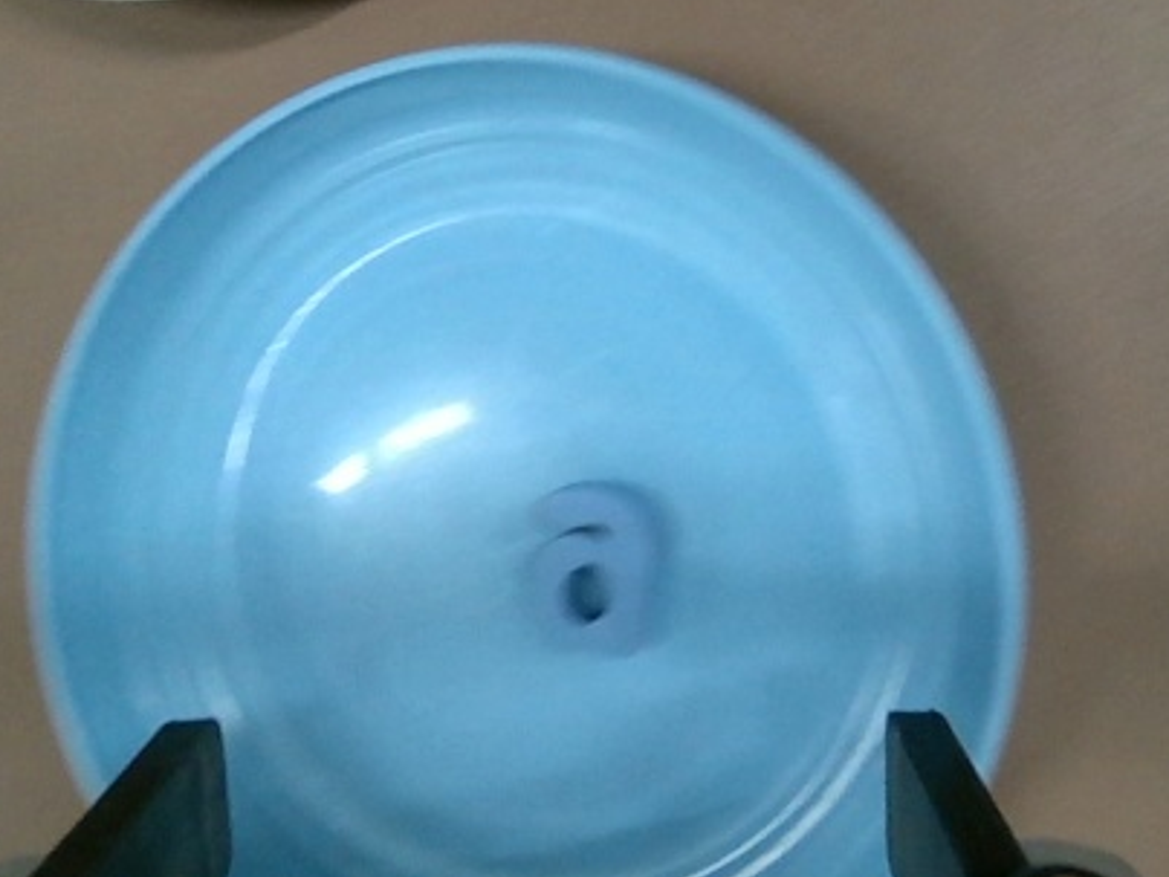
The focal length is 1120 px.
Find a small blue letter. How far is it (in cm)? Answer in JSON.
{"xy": [594, 577], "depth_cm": 23.4}
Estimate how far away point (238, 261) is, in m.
0.236
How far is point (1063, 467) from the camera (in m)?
0.217
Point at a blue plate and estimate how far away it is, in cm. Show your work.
Pixel: (282, 351)
Edges: (30, 529), (1022, 529)
Size in the image = 1022 − 30 = 992 px
Physical size ≈ 19.6 cm
Depth = focal length × physical size ÷ size in the image = 1120 × 19.6 ÷ 992 = 22.1 cm
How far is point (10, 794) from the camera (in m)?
0.266
